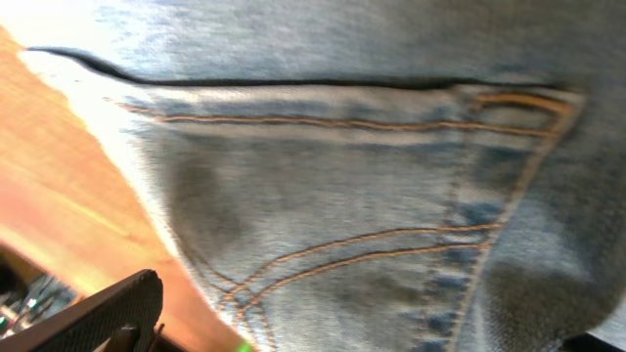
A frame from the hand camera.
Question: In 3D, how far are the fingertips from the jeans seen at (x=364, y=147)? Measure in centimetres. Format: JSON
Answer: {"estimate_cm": 4.9}

